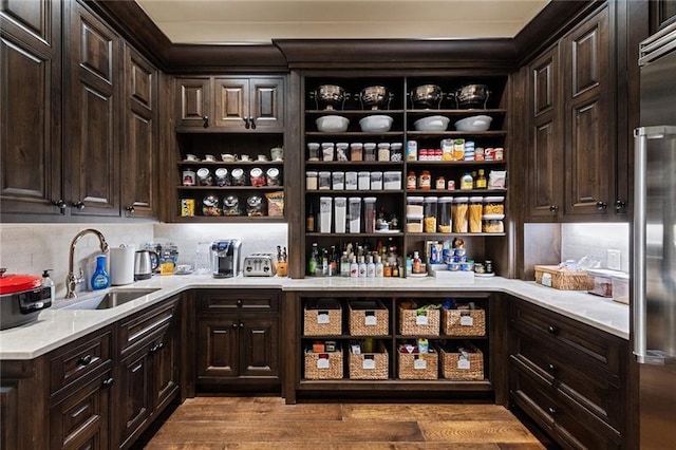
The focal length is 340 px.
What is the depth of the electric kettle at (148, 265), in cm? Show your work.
Edge pixels: (146, 249), (146, 279)
True size ≈ 23.3 cm
Apparent size = 279 − 249 = 30 px
Distance from the camera = focal length × true size / apparent size = 340 × 23.3 / 30 = 264.1 cm
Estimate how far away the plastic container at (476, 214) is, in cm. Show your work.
Edge pixels: (476, 196), (474, 233)
True size ≈ 30.9 cm
Apparent size = √((476 − 474)² + (233 − 196)²) = 37 px
Distance from the camera = focal length × true size / apparent size = 340 × 30.9 / 37 = 283.9 cm
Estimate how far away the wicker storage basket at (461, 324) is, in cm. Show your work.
Edge pixels: (442, 322), (485, 322)
True size ≈ 32.6 cm
Apparent size = 485 − 442 = 43 px
Distance from the camera = focal length × true size / apparent size = 340 × 32.6 / 43 = 257.8 cm
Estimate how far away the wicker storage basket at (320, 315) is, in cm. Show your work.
Edge pixels: (303, 317), (342, 317)
True size ≈ 29.9 cm
Apparent size = 342 − 303 = 39 px
Distance from the camera = focal length × true size / apparent size = 340 × 29.9 / 39 = 260.7 cm
